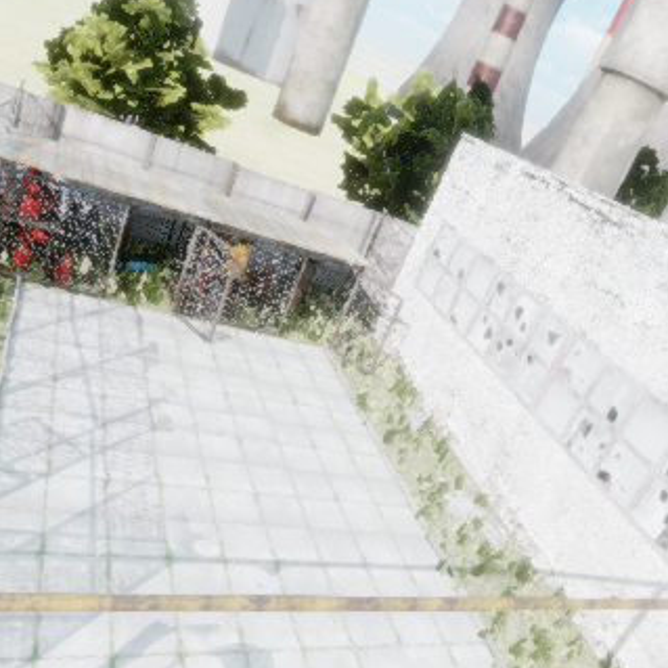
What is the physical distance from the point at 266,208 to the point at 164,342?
8708 mm

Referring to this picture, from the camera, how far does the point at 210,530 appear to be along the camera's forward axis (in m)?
12.9

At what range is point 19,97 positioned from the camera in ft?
72.1

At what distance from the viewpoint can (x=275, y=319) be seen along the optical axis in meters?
22.5

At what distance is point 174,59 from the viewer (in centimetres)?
2441

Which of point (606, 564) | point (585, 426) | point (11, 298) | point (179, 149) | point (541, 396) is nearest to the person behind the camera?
point (606, 564)

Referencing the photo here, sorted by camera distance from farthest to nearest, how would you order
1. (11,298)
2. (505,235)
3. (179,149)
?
1. (179,149)
2. (505,235)
3. (11,298)

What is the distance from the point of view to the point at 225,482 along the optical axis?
14390 millimetres

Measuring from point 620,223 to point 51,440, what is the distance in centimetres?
1339

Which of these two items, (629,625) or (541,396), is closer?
(629,625)

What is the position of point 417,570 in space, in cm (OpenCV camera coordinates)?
(183, 509, 1398)

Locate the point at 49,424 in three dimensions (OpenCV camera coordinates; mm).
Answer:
(-5675, 1860, 14105)

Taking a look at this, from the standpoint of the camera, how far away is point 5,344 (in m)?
15.9

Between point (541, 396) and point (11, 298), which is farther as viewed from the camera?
point (11, 298)

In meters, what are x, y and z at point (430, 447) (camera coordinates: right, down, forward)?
(2.87, 3.33, 19.25)

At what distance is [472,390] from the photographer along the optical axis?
19.4 metres

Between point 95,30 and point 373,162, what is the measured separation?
11870 mm

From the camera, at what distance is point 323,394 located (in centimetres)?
1972

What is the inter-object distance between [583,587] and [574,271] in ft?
25.2

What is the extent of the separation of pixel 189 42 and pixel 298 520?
61.9 ft

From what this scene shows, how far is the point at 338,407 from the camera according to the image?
762 inches

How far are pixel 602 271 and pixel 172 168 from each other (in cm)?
1539
